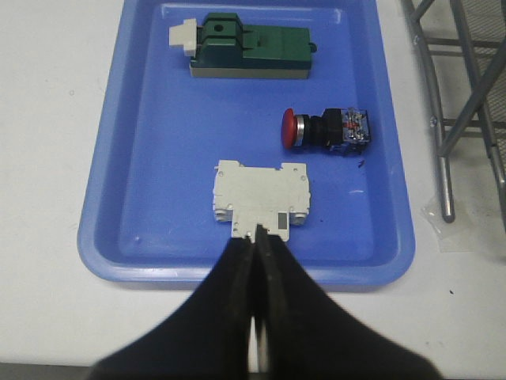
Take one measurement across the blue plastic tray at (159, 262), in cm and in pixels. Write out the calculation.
True size ≈ 26.2 cm
Edge pixels: (95, 146), (398, 146)
Size in the image = 398 − 95 = 303 px
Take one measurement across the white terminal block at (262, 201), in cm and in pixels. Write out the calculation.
True size ≈ 7.7 cm
Edge pixels: (213, 199), (310, 203)
Size in the image = √((310 − 213)² + (203 − 199)²) = 97 px
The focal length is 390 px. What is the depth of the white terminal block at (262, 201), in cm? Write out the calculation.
Depth = focal length × true size / size in the image = 390 × 7.7 / 97 = 31.0 cm
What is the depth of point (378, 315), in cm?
31.1
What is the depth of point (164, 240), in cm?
32.7
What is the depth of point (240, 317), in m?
0.081
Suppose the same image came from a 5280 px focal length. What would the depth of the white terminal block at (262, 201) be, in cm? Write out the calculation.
Depth = focal length × true size / size in the image = 5280 × 7.7 / 97 = 419.1 cm
